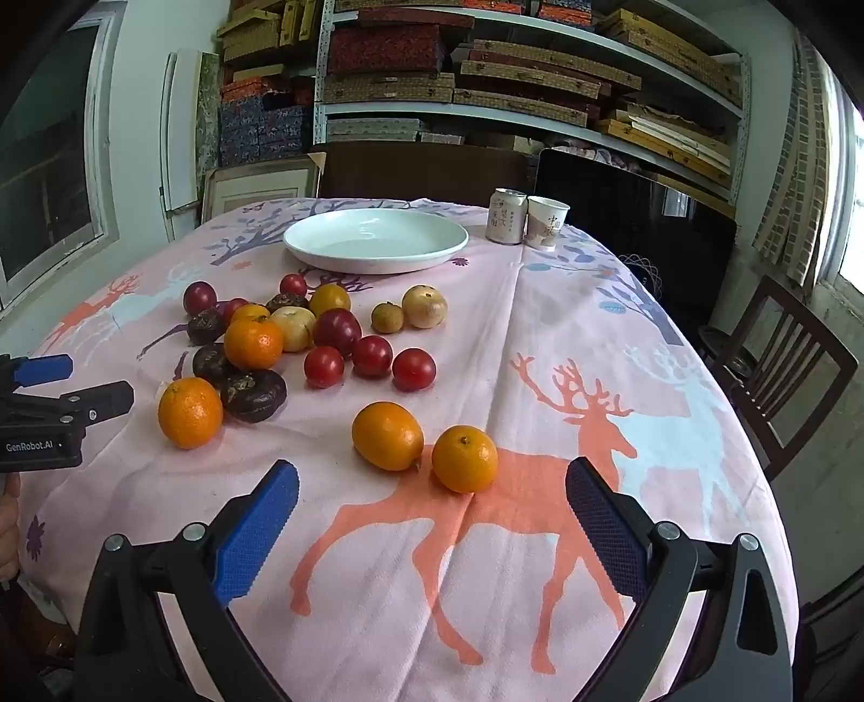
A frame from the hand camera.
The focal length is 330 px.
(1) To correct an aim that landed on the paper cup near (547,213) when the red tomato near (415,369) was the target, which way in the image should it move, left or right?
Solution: left
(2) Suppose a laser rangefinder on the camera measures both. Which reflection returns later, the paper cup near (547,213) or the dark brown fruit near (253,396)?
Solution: the paper cup
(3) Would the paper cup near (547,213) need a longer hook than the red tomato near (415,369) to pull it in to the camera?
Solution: yes
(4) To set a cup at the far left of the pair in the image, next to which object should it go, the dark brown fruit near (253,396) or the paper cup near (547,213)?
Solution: the dark brown fruit
